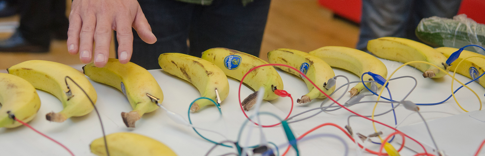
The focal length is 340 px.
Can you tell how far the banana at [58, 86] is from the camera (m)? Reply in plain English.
About 0.610 m from the camera.
